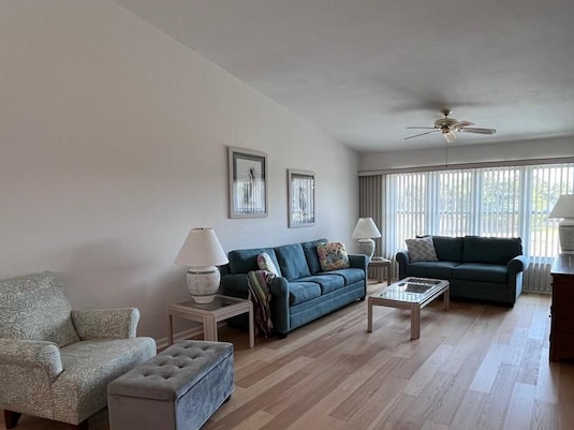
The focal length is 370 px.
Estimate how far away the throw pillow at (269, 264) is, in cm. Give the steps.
Opposite edges: (259, 253), (279, 277)
True size ≈ 35.0 cm
Apparent size = √((279 - 259)² + (277 - 253)²) = 31 px
Distance = focal length · true size / apparent size = 370 · 35.0 / 31 = 417.7 cm
